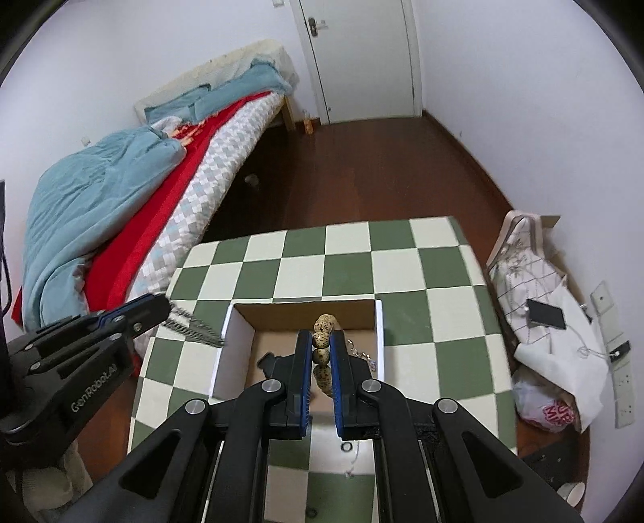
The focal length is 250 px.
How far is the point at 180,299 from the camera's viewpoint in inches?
15.84

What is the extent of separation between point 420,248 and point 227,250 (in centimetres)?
34.8

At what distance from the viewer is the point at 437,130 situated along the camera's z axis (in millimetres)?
1558

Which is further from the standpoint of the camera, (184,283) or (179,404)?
(184,283)

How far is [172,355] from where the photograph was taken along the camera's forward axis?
33.4 centimetres

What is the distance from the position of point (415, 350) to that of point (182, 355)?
33.8 centimetres

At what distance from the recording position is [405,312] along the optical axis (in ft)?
1.022

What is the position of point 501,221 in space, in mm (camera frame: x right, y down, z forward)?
(851, -244, 925)

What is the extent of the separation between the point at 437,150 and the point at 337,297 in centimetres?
151.8

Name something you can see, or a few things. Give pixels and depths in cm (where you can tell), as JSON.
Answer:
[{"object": "phone", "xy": [545, 314]}, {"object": "wooden bead bracelet", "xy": [324, 326]}, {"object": "green-and-white checkered table", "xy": [350, 262], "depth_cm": 38.0}, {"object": "open white cardboard box", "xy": [226, 346], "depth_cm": 26.0}, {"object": "chain", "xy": [193, 322]}, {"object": "small black ring", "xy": [346, 447]}]

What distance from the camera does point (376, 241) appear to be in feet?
1.296

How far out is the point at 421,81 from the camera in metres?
1.496

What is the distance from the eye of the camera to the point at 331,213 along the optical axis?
1.133 metres

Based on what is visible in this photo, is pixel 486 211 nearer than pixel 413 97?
Yes

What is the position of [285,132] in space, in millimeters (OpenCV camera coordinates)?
(-315, -1265, 1955)

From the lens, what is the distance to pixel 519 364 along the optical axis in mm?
543

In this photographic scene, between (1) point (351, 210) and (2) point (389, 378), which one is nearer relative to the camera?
(2) point (389, 378)

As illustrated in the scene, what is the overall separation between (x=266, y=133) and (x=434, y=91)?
1.537 m
